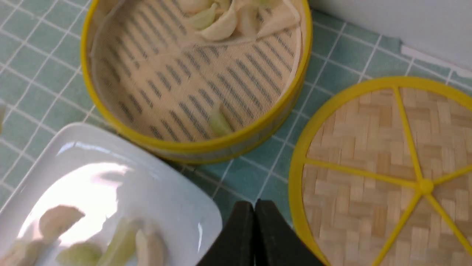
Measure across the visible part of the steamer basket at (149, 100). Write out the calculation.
Actual span ≈ 23.4 cm
Edge pixels: (85, 81), (303, 81)
Span in pixels = 303 - 85 = 218 px
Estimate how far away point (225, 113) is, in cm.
38.2
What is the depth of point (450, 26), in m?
0.362
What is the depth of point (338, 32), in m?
0.433
